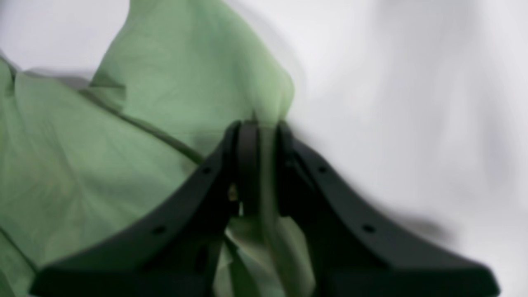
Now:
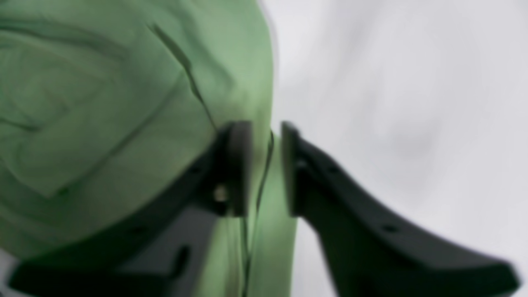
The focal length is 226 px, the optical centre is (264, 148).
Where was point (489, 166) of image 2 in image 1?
out of view
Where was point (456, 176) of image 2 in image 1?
out of view
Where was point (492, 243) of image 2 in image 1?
out of view
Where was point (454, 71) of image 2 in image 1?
out of view
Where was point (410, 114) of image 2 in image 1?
out of view
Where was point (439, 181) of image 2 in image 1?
out of view
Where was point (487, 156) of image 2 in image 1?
out of view
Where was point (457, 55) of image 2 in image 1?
out of view
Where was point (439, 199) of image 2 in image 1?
out of view
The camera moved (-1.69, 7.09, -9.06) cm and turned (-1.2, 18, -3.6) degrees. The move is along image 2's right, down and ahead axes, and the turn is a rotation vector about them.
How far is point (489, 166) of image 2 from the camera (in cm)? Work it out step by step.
In image 1: out of view, so can't triangulate
Depth by eye ≈ 20.3 cm
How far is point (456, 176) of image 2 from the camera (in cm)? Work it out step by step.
In image 1: out of view, so can't triangulate
Depth by eye ≈ 20.4 cm
